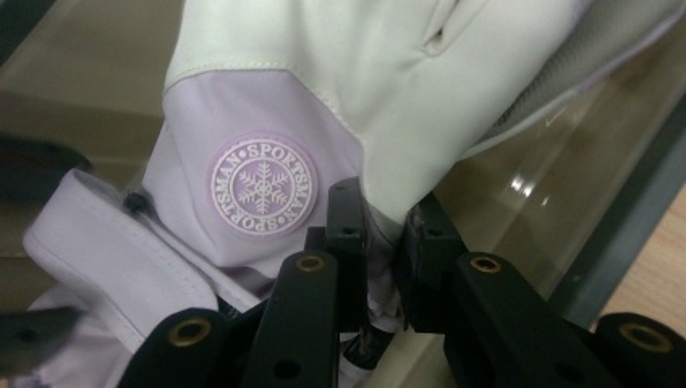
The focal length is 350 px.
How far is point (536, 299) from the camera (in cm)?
5.9
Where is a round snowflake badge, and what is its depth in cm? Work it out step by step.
Location: (262, 186)
Opposite edges: (211, 186), (313, 186)
Size in the image = 313 - 211 = 102 px
Actual size ≈ 2.3 cm
Distance from the camera = focal length · actual size / size in the image = 350 · 2.3 / 102 = 7.9 cm
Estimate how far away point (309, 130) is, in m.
0.084
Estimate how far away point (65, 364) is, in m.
0.109
